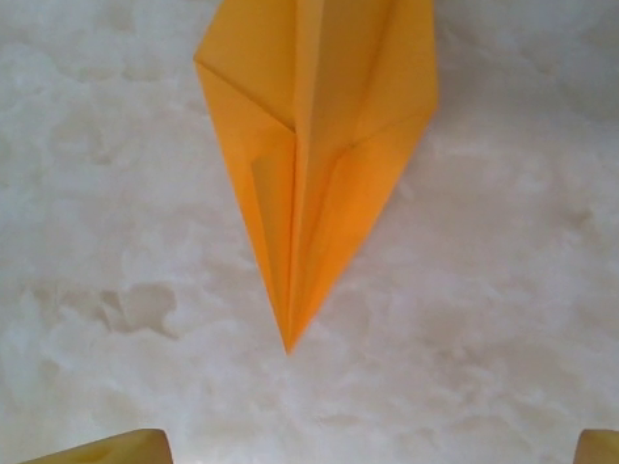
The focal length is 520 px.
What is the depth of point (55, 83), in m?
0.26
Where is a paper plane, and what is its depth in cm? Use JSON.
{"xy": [319, 138], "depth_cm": 22.1}
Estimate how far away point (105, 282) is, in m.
0.26
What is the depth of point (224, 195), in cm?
25.5
